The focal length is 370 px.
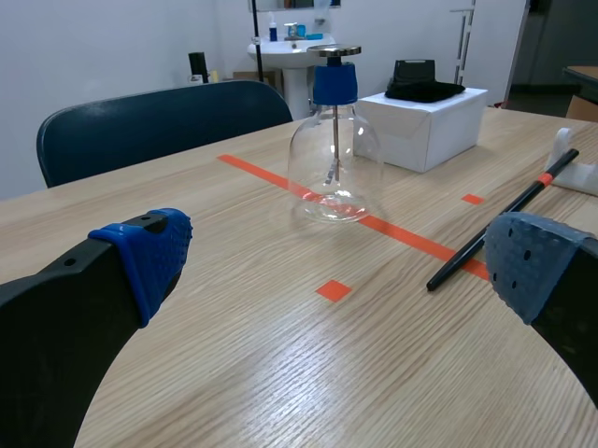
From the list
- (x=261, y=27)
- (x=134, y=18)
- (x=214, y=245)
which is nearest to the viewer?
(x=214, y=245)

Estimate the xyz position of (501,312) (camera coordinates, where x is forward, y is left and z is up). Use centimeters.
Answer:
(24.9, -13.6, -5.6)

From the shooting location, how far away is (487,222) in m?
0.352

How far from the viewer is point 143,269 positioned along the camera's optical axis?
0.093 metres

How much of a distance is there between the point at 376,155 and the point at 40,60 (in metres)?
1.836

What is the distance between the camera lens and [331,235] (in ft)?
1.122

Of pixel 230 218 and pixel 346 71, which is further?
pixel 230 218

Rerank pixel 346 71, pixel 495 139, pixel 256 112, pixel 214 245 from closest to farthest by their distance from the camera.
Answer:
pixel 346 71 < pixel 214 245 < pixel 495 139 < pixel 256 112

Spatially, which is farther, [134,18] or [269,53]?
[269,53]

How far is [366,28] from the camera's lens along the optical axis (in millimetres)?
2370

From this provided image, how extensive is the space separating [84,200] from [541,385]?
46.4cm

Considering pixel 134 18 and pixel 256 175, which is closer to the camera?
pixel 256 175

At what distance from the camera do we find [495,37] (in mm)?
2433

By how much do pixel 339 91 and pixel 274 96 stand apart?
0.437 m

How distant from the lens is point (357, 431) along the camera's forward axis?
0.595 ft

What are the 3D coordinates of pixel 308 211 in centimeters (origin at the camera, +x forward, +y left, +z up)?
(35.4, -0.6, 1.8)

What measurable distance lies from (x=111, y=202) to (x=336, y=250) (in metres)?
0.273

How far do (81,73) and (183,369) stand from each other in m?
1.925

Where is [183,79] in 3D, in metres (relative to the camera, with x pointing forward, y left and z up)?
(2.035, 0.661, 0.842)

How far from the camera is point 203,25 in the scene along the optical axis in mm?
2008

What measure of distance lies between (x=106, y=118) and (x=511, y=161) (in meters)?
0.582

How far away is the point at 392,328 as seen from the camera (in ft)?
0.789

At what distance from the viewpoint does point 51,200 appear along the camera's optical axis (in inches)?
16.89
